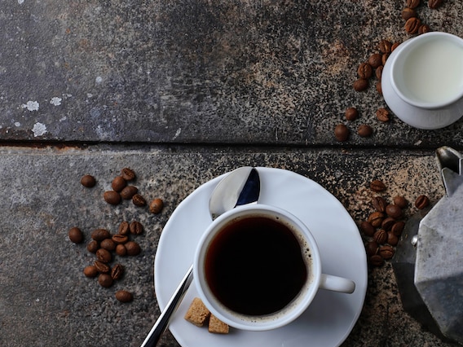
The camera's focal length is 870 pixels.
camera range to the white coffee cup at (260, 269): 23.1 inches
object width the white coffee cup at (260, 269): 3.3 inches
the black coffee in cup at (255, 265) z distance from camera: 23.1 inches
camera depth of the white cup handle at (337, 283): 21.7 inches
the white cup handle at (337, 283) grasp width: 0.4 inches
